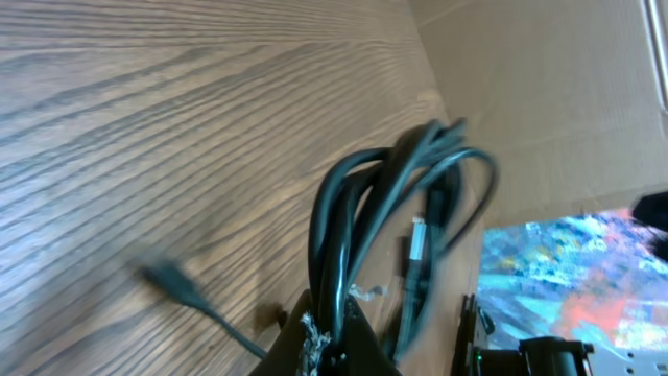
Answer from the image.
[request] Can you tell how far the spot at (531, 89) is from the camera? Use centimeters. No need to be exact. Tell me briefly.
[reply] Approximately 81 centimeters.
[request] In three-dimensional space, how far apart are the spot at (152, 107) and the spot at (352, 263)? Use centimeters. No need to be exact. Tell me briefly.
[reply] About 18 centimeters, straight-line.
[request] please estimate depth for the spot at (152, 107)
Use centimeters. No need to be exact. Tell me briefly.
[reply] I'd say 20 centimeters.
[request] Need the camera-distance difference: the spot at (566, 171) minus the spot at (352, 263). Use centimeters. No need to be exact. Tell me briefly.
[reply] By about 76 centimeters.
